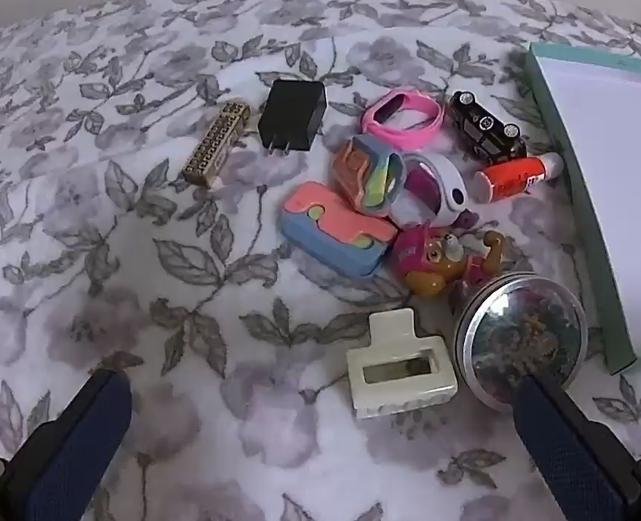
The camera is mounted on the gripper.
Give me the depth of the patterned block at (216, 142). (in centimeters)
32.0
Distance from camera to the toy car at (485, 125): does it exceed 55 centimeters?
nope
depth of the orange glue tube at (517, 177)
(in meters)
0.271
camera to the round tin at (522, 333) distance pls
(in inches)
7.8
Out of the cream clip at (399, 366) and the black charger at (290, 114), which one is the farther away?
black charger
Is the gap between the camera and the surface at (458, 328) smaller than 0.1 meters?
nope
